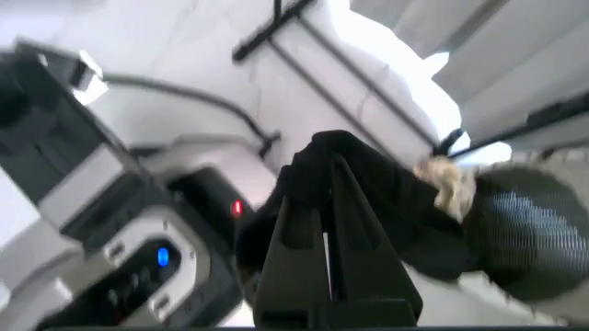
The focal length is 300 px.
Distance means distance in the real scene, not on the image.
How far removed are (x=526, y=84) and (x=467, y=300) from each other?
69.7 centimetres

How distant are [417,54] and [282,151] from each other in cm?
60.5

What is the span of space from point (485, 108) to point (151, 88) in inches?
44.05

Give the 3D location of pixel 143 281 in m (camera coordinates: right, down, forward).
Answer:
(-0.227, 0.178, 0.447)

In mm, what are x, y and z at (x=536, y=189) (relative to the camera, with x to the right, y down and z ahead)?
(662, 68, 792)

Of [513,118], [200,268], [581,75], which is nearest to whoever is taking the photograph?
[200,268]

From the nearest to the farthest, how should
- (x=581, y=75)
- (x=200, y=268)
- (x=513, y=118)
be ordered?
(x=200, y=268) → (x=581, y=75) → (x=513, y=118)

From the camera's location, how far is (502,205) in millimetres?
920

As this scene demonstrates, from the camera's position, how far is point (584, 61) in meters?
0.68

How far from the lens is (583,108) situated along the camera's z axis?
0.49 metres

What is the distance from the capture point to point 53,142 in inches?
17.74

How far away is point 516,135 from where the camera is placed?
0.63 meters

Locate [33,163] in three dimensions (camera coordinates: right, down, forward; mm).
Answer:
(-396, -2, 447)

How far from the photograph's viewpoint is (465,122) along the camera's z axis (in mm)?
1053

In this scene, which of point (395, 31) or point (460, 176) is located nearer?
point (460, 176)

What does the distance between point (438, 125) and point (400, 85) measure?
7.79 inches

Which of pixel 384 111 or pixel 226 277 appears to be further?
pixel 384 111

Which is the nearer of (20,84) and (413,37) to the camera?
(20,84)

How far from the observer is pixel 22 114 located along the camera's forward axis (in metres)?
0.45

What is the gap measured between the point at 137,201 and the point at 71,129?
5.93 inches

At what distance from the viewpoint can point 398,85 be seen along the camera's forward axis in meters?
1.07

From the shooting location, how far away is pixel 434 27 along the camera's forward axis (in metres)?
0.94

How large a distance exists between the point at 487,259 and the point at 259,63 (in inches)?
39.04
